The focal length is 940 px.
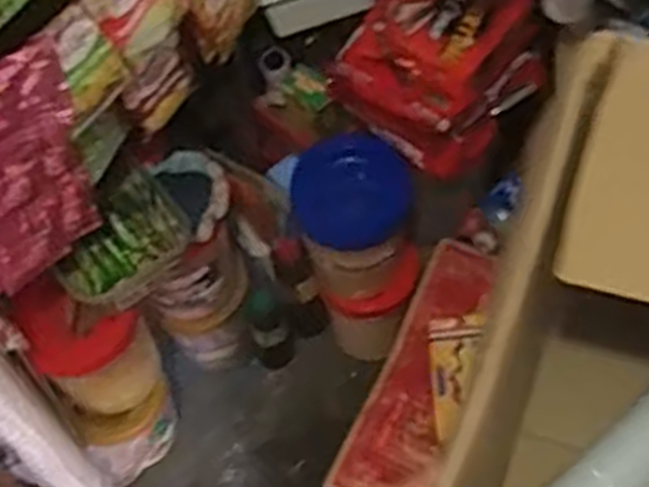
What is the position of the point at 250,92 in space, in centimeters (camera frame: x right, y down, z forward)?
(-11.0, -22.4, 142.2)

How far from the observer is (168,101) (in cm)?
111.5

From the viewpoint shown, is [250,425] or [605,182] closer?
[605,182]

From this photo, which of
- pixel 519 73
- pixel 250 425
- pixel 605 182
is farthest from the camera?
pixel 250 425

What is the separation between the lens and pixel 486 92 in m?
1.163

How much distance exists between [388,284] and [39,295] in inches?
19.61

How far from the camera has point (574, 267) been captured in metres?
0.658

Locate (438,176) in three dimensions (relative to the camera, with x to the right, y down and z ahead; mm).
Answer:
(149, -87, 1226)

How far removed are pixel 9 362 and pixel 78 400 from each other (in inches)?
10.06

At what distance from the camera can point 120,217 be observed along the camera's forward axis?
1.198 m

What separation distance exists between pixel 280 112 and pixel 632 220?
729 millimetres

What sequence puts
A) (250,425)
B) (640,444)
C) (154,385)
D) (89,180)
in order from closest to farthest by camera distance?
1. (640,444)
2. (89,180)
3. (154,385)
4. (250,425)

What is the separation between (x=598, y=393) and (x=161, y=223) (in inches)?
22.46

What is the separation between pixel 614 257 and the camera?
0.652 metres

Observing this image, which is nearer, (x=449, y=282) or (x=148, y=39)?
(x=148, y=39)

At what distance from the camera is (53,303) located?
118.4 centimetres

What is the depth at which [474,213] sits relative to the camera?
4.290 feet

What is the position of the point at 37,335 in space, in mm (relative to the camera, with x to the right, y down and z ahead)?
(-360, 117, 1195)

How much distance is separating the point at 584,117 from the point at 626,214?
91 mm

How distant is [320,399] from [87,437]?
415 mm

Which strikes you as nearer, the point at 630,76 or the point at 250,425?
the point at 630,76

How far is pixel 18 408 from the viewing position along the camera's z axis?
1.030 m

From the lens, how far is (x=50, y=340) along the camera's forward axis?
1197 millimetres
